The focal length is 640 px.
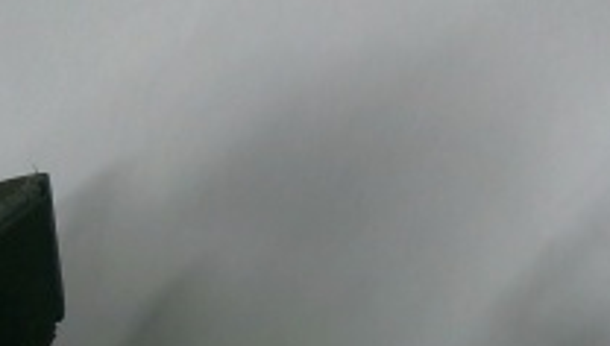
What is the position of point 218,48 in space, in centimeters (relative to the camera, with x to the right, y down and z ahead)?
(-1.9, -2.8, 14.3)

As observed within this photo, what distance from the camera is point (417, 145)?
134mm

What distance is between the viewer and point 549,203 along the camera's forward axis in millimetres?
129

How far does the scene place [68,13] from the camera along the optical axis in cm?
14.8

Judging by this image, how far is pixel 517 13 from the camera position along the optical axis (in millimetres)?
145

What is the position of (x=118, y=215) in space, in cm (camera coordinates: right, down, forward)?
(-3.8, 0.9, 13.0)

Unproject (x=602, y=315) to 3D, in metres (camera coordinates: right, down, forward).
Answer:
(0.057, 0.027, 0.120)

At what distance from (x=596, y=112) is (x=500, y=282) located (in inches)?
1.74

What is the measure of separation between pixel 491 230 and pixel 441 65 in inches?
1.51

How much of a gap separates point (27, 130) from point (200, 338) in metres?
0.059

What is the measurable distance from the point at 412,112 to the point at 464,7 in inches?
1.20

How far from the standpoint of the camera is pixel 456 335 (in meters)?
0.120

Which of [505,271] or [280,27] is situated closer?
[505,271]

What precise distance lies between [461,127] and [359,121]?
0.022 metres

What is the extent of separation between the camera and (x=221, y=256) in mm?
127

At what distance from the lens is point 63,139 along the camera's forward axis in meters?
0.136

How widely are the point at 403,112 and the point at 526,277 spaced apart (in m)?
0.042

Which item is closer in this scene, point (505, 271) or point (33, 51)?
point (505, 271)

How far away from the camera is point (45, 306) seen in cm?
8.5

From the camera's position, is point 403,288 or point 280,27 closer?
point 403,288

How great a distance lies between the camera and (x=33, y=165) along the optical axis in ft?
0.441
